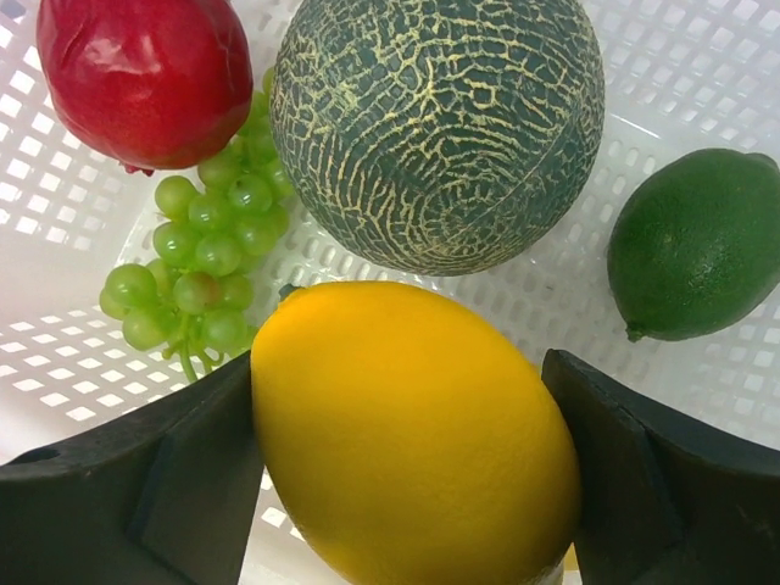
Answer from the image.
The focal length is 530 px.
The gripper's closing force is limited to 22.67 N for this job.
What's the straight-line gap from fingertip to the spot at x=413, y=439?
Approximately 5 cm
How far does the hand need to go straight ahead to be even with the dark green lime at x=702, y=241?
Approximately 6 cm
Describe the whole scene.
Several pieces of fruit, which may be artificial, sit in a white basket with many small holes. There is a netted melon, a bunch of green grapes, a red round fruit and a dark green fruit like a lime. Two dark gripper fingers are around a large yellow-orange fruit in the foreground.
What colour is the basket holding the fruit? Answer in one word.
White
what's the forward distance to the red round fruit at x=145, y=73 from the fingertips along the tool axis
Approximately 8 cm
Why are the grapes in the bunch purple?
They aren't purple; they're green.
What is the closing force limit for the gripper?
The gripper's closing force is limited to 22.67 N.
